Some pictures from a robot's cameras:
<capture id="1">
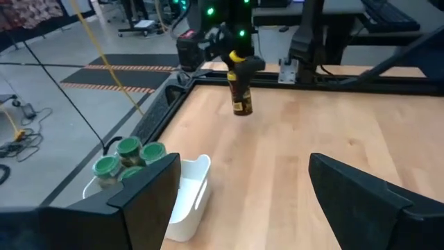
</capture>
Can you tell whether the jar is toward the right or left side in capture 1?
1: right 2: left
2
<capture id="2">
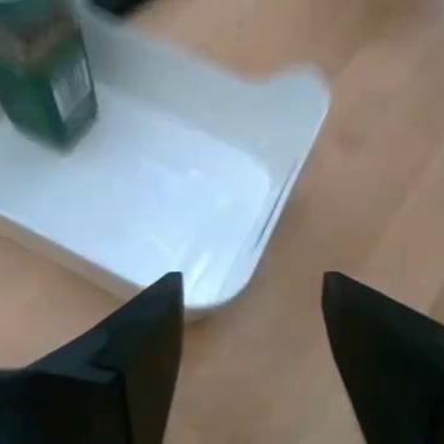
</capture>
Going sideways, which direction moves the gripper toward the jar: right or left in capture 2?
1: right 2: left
2
